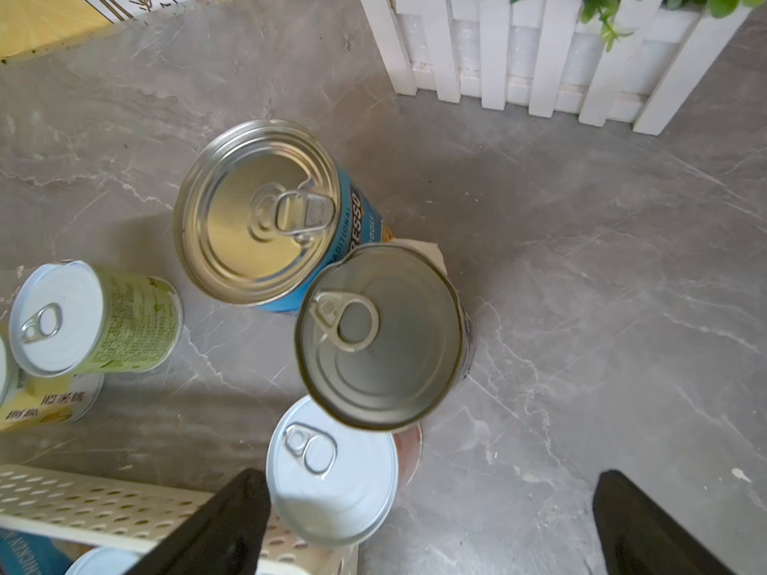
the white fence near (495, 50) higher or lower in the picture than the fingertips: higher
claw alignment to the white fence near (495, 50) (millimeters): right 42 and up 115
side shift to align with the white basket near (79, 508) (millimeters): left 221
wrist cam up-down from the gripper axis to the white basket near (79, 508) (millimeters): down 128
